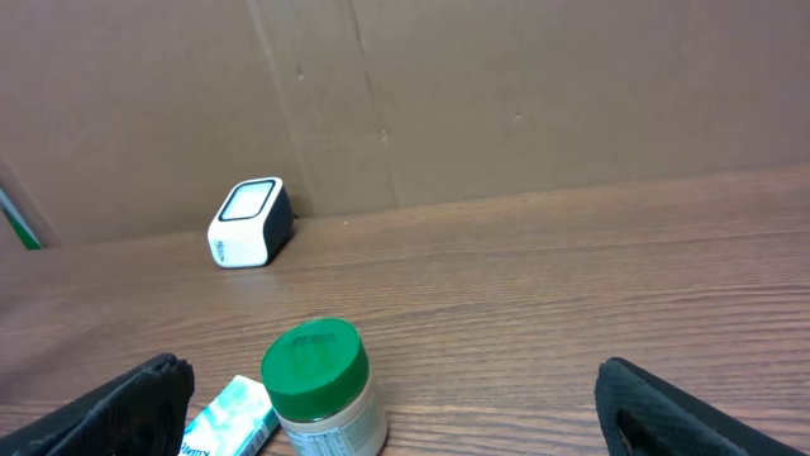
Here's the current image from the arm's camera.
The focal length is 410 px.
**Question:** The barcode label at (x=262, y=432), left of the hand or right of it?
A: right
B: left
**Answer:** B

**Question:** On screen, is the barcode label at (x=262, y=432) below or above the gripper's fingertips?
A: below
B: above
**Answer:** A

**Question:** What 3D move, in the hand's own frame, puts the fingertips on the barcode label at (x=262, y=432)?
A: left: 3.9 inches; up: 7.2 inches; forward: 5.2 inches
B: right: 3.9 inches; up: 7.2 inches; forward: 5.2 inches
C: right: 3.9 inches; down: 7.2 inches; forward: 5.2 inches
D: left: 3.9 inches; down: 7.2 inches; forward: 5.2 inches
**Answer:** D

